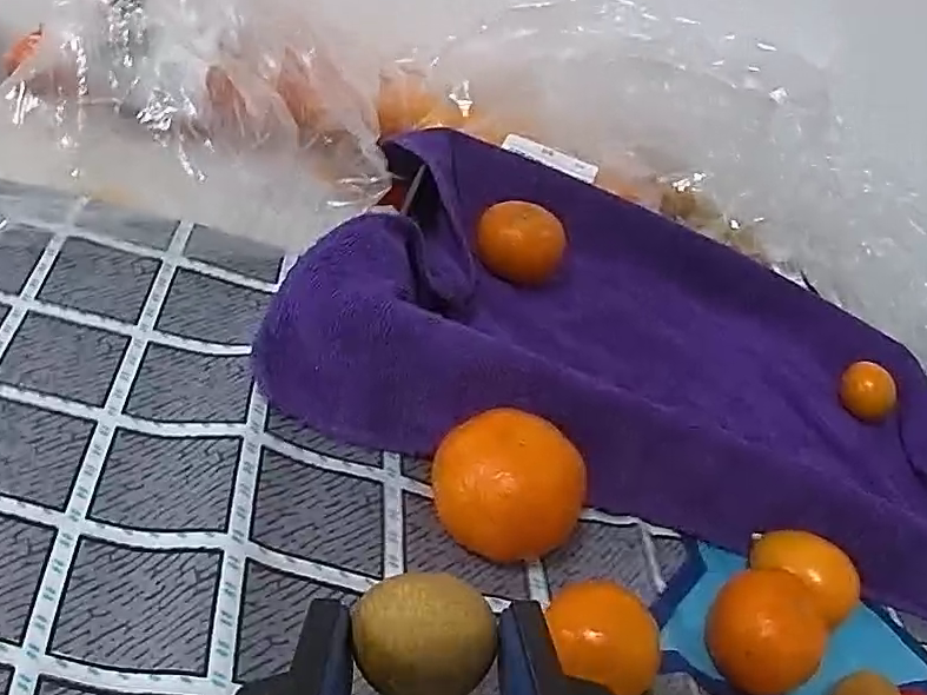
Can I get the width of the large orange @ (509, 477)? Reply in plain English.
Around 4.2 cm across.
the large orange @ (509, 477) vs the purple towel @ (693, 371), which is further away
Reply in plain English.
Farther: the purple towel
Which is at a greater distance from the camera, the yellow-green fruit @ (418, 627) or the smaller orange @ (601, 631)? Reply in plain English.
It's the smaller orange.
